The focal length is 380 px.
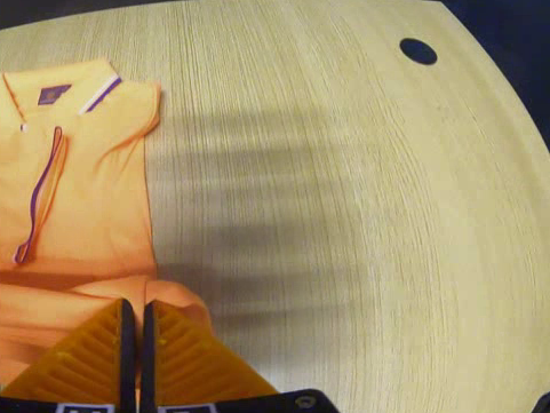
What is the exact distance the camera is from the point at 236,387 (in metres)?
0.098

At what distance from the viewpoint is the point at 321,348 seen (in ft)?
0.828

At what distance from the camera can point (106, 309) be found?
0.131 m

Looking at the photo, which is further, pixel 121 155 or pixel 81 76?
pixel 81 76

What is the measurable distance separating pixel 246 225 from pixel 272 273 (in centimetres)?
5.0

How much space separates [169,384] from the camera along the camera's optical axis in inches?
3.70

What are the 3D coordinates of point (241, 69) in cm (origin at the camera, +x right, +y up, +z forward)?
(-3.0, 17.2, 38.6)

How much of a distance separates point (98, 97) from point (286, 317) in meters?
0.307

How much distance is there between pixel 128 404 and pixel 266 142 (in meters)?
0.289

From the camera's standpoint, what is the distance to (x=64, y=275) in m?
0.243

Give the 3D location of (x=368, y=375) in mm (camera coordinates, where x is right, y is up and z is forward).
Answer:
(84, -142, 246)

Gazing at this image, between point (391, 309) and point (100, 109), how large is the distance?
13.63 inches

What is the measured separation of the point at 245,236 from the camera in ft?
0.960

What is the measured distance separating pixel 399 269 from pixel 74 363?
25.8 cm

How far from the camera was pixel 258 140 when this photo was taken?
1.112 feet

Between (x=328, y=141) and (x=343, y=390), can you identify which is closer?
(x=343, y=390)

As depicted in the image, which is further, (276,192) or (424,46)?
(424,46)

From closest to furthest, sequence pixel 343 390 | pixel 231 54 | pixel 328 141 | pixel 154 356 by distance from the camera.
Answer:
1. pixel 154 356
2. pixel 343 390
3. pixel 328 141
4. pixel 231 54

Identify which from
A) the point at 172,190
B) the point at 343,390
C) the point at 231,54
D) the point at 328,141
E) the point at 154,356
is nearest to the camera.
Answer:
the point at 154,356

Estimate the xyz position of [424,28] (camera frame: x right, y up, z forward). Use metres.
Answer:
(0.254, 0.272, 0.462)

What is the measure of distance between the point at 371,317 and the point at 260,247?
111 millimetres

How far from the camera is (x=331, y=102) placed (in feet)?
1.223

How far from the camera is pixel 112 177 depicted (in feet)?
0.972
